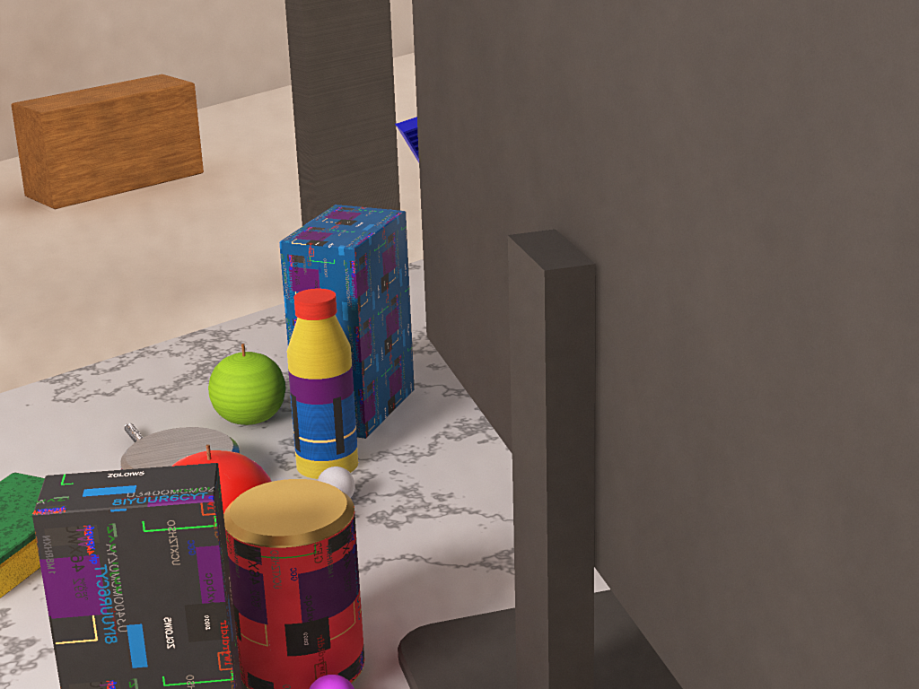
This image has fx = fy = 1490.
hey which is further back, the can @ (294, 584) or the spot at (141, 220)
the spot at (141, 220)
hey which is further back, the bottle @ (321, 387) or the spot at (762, 86)
the bottle @ (321, 387)
hey which is further back, the spot at (520, 426) or the box @ (363, 298)
the box @ (363, 298)
hey which is further back, the spot at (315, 436) or the spot at (318, 496)
the spot at (315, 436)
From where this photo was taken, how far away is the spot at (100, 672)?
76.7 centimeters
Is the camera more than 51 centimeters away from the spot at (336, 615)? Write 1 for yes and 0 for no.
1
In the actual world, the can @ (294, 584) is how far from the bottle @ (321, 387)?
27.7 centimeters
Report the point-to-point distance between the box @ (363, 298) and the spot at (100, 672).
43.0 centimeters
